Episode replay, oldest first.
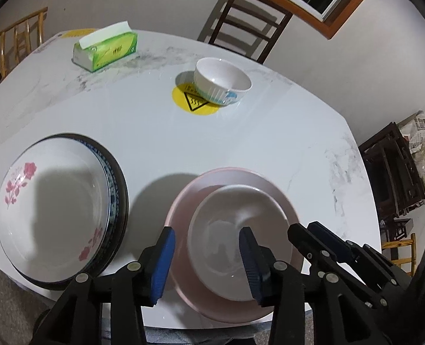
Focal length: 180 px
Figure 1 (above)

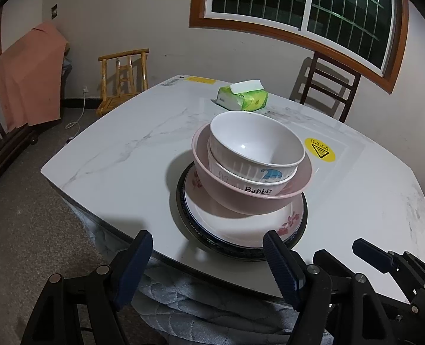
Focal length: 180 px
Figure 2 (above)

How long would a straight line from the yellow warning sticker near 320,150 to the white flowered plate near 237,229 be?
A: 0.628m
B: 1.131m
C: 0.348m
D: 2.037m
C: 0.348m
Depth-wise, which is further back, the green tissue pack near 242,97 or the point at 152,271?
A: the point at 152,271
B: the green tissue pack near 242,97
B: the green tissue pack near 242,97
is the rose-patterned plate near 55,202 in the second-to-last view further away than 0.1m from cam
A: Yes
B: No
A: Yes
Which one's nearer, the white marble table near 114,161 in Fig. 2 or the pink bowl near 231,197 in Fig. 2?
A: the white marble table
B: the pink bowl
B: the pink bowl
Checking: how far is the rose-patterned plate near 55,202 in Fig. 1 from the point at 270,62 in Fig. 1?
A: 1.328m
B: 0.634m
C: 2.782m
A: 1.328m
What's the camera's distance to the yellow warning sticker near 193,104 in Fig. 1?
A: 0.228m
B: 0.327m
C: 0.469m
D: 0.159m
B: 0.327m
